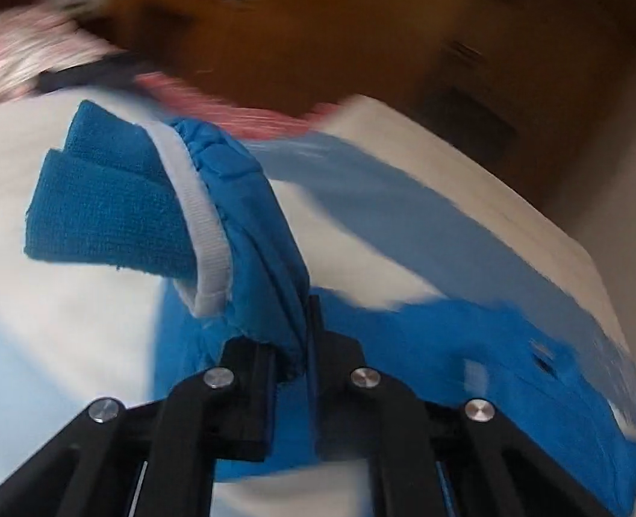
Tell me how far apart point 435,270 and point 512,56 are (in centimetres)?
216.7

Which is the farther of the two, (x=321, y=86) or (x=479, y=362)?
(x=321, y=86)

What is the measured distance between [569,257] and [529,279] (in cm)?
43.0

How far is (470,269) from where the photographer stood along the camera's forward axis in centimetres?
54.5

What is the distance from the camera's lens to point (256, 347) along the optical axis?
0.099 metres

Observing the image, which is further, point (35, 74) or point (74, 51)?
point (74, 51)

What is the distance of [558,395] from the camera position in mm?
405

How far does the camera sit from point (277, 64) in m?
1.942

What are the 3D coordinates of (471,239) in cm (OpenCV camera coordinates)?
(27.6, -2.9, 62.6)

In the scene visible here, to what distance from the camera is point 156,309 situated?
272mm

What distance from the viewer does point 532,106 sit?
207.0 cm

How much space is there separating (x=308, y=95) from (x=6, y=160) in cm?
194.2

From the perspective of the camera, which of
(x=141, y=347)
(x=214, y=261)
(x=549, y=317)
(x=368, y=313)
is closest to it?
(x=214, y=261)

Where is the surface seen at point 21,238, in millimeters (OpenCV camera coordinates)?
(-251, -9, 241)

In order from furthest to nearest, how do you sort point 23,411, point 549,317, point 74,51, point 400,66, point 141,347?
1. point 400,66
2. point 74,51
3. point 549,317
4. point 141,347
5. point 23,411

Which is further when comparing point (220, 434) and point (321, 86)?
point (321, 86)

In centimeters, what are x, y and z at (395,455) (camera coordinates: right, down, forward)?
(1.5, 3.8, 6.2)

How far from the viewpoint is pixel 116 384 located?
0.708 ft

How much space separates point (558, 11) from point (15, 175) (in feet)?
8.726

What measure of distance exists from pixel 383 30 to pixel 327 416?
2.055m

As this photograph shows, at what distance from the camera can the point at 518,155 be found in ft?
7.614

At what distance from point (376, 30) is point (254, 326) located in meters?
2.038

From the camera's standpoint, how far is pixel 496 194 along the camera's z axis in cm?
92.7
